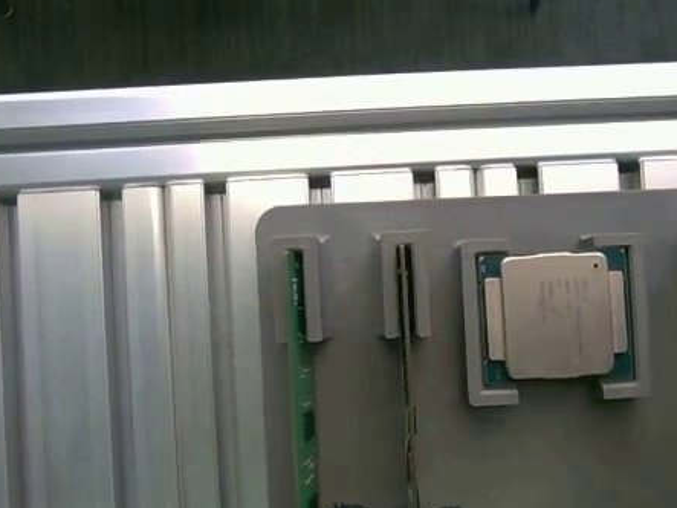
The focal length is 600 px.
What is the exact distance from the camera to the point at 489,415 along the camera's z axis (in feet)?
0.697

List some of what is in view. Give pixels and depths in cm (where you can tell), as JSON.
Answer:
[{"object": "ram", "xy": [410, 371]}, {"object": "gray holder", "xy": [586, 464], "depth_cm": 21.0}]

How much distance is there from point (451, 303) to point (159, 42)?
40.77 inches

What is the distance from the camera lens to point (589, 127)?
0.233 m

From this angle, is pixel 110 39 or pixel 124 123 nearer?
pixel 124 123

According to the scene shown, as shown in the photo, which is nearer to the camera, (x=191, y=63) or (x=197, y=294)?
(x=197, y=294)

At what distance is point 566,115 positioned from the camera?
0.237 m

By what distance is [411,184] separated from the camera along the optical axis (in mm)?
232

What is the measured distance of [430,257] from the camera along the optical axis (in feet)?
0.721

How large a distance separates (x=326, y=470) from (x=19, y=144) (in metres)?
0.171

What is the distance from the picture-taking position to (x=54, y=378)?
228 millimetres

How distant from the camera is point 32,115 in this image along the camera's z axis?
0.238m

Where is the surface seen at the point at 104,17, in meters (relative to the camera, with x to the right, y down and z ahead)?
(-0.412, -0.416, 1.115)

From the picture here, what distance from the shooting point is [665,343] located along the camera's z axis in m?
0.214

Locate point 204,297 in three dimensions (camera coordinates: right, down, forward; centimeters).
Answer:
(-5.1, 1.7, 23.0)

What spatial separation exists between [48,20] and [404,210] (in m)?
1.114

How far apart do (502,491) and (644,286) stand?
0.089m

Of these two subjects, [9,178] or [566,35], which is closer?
[9,178]
